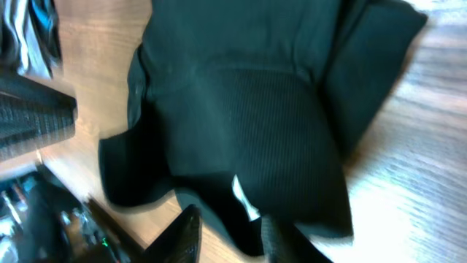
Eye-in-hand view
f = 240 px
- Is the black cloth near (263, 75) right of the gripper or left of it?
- I'm going with right.
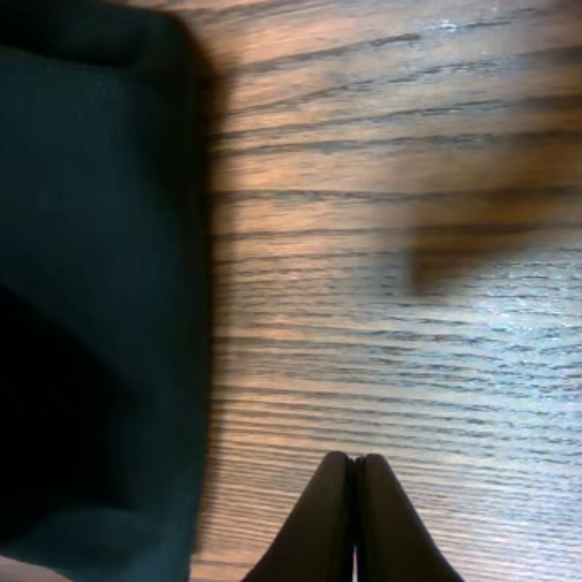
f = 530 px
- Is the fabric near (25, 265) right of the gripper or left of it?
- I'm going with left.
